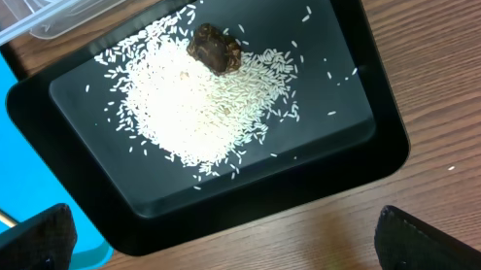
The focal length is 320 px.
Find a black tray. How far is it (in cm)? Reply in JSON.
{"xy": [143, 205], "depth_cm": 32.3}
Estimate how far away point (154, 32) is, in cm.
25.2
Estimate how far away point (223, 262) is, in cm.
34.3
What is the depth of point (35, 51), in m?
0.270
